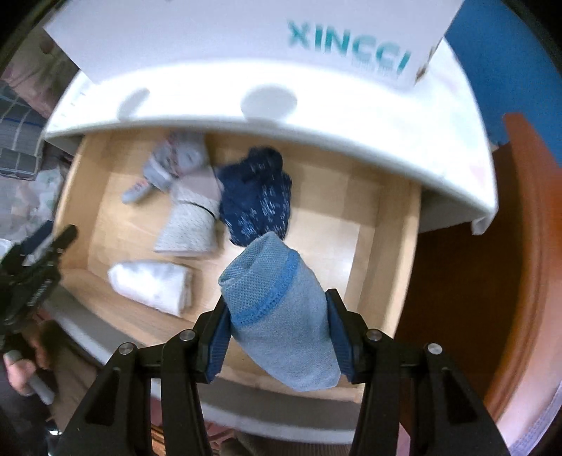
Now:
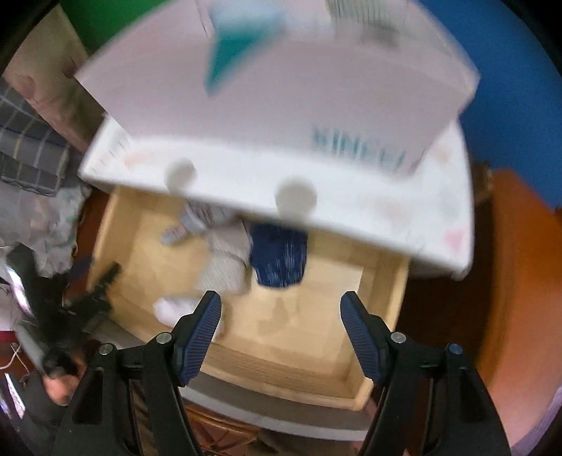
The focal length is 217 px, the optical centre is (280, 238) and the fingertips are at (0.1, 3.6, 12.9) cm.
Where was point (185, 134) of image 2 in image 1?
[143, 61]
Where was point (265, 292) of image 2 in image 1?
[239, 251]
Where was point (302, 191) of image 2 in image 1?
[276, 94]
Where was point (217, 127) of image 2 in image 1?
[175, 42]
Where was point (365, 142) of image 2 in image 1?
[356, 40]
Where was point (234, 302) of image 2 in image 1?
[203, 264]
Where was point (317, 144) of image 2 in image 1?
[296, 44]
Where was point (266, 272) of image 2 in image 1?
[239, 225]
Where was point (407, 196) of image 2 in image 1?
[414, 112]
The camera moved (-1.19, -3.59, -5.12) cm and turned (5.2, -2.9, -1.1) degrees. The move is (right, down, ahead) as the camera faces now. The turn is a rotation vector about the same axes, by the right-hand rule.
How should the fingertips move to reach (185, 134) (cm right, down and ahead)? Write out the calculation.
Match in image 1: (143, 61)
Lens distortion: too large to triangulate
Estimated depth ≈ 17.1 cm
Right of the camera ≈ -8.8 cm
Down from the camera ≈ -9.7 cm
From the fingertips = (right, down, depth) - fingertips = (-8.8, -9.7, 17.1) - (0.1, 3.6, 12.9) = (-8.9, -13.3, 4.2) cm
If I closed now, would that point be between the fingertips? no
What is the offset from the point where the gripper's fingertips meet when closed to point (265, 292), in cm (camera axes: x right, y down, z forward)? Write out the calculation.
Match in image 1: (239, 251)
Lens distortion: small
Corrected for the turn = (239, 251) rotated by (-5.2, 2.9, 1.1) degrees = (250, 270)
Shift in y = 270 - 292 = -22 px
Pixels from centre = 270 - 238 = 32 px
Depth = (focal length · move down - pixels from centre · move ahead) / shift = (217 · (-3.59) - 32 · (-5.12)) / (-22) = (-779.03 - (-163.84)) / (-22) = -615.19 / (-22) = 28.0 cm
Right of the camera = (x - centre x) · depth / focal length = (265 - 280) · 28.0 / 217 = -1.9 cm
Down from the camera = (y - centre y) · depth / focal length = (292 - 238) · 28.0 / 217 = 7.0 cm
From the fingertips = (right, down, depth) - fingertips = (-1.9, 7.0, 28.0) - (0.1, 3.6, 12.9) = (-2.0, 3.4, 15.1) cm
If I closed now, would that point be between the fingertips? no
